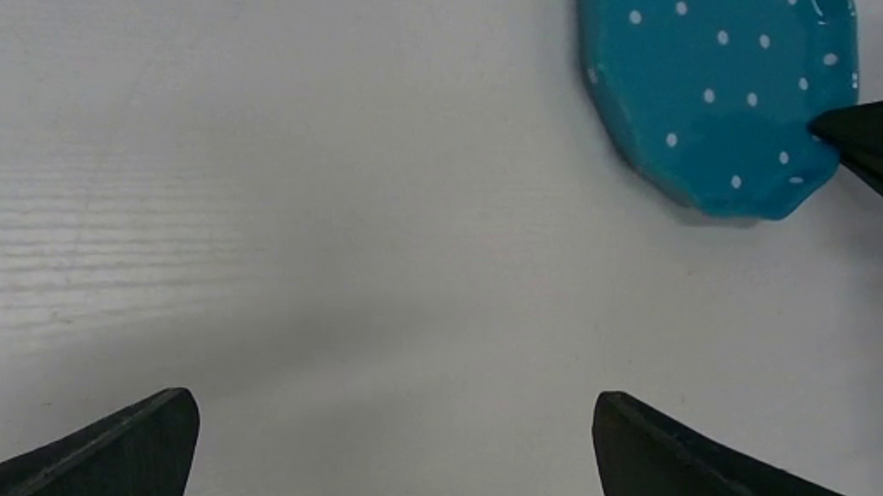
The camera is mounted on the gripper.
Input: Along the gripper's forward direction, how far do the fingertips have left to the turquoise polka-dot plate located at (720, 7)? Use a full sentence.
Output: Looking down the gripper's axis, the fingertips are behind the turquoise polka-dot plate located at (720, 7) by 0.278m.
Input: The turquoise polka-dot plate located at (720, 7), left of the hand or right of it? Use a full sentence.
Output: In this image, the turquoise polka-dot plate located at (720, 7) sits on the gripper's right.
